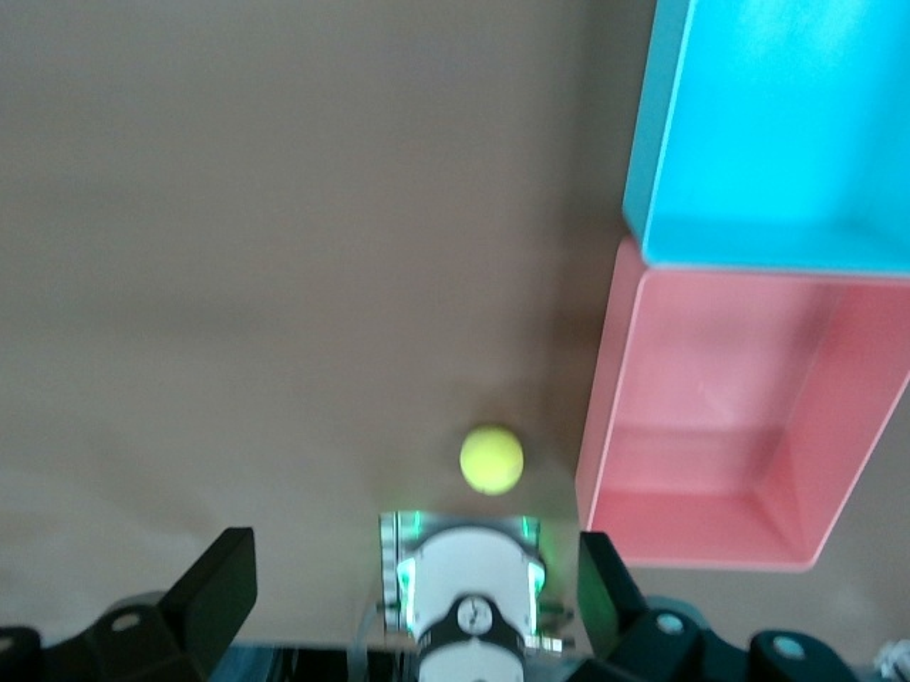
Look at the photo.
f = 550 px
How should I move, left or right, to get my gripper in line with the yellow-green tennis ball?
right
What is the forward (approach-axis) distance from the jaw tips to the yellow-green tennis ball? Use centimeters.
40.8
